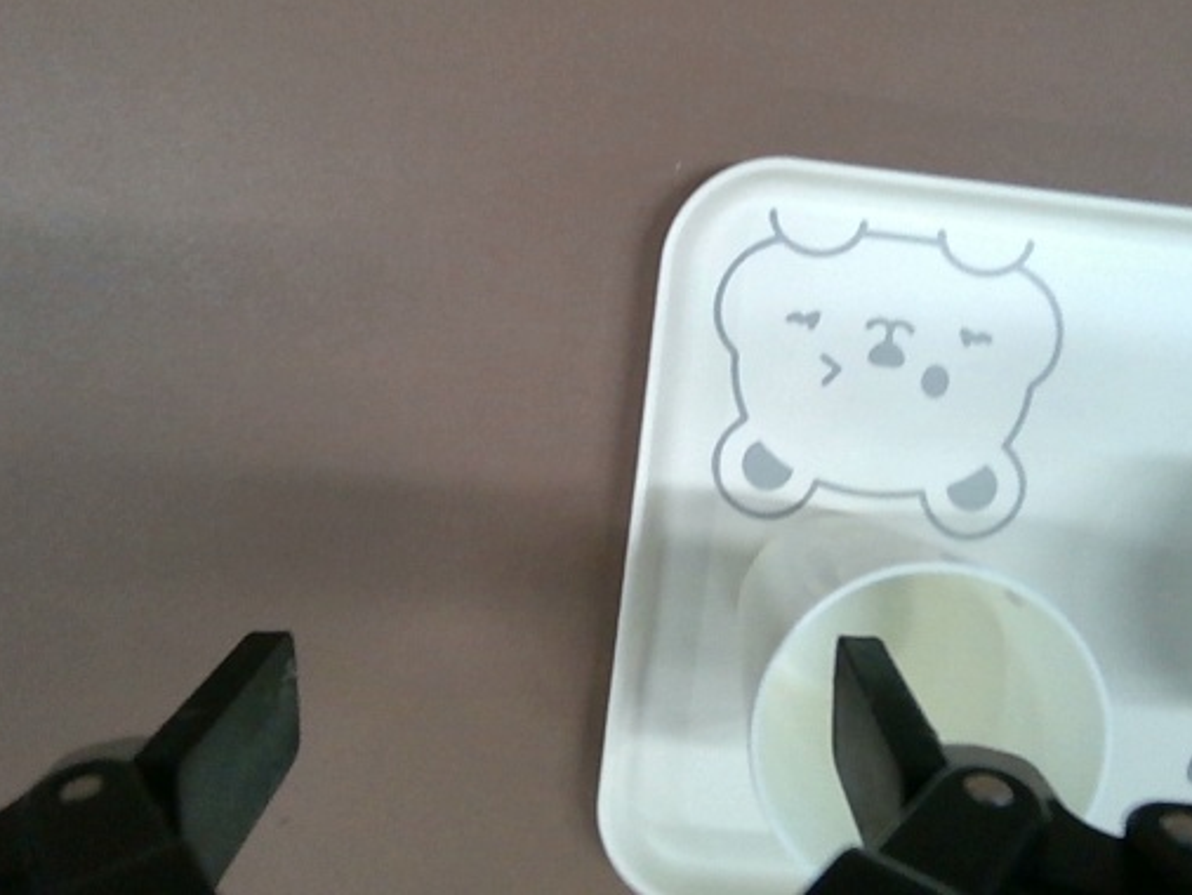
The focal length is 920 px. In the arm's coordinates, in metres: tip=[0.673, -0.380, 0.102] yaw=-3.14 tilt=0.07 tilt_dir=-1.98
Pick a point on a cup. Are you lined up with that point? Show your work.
Cup: pixel (1000, 672)
Going straight down, the gripper lands at: (579, 540)
Offset right in the picture ≈ 0.107 m
Offset up in the picture ≈ -0.027 m
Picture right, in the arm's axes = (cos(yaw), sin(yaw)) = (cos(-3.14), sin(-3.14)) = (-1.000, -0.002)
Picture up, in the arm's axes = (-sin(yaw), cos(yaw)) = (0.002, -1.000)
Move = offset right × picture right + offset up × picture up = 0.107 × (-1.000, -0.002) + (-0.027) × (0.002, -1.000) = (-0.107, 0.027) m
Goal = tip + move = (0.673, -0.380) + (-0.107, 0.027) = (0.566, -0.353) m
Distance to move = √((-0.107)² + 0.027²) = 0.110 m
Lined up (within 0.02 m)? 0.110 ≥ 0.02, so no
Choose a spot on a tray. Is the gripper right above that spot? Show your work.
Tray: pixel (1171, 399)
Going straight down, the gripper lands at: (579, 540)
Offset right in the picture ≈ 0.177 m
Offset up in the picture ≈ 0.038 m
Picture right, in the arm's axes = (cos(yaw), sin(yaw)) = (cos(-3.14), sin(-3.14)) = (-1.000, -0.002)
Picture up, in the arm's axes = (-sin(yaw), cos(yaw)) = (0.002, -1.000)
Move = offset right × picture right + offset up × picture up = 0.177 × (-1.000, -0.002) + 0.038 × (0.002, -1.000) = (-0.177, -0.038) m
Goal = tip + move = (0.673, -0.380) + (-0.177, -0.038) = (0.496, -0.418) m
Distance to move = √((-0.177)² + (-0.038)²) = 0.181 m
Lined up (within 0.02 m)? 0.181 ≥ 0.02, so no
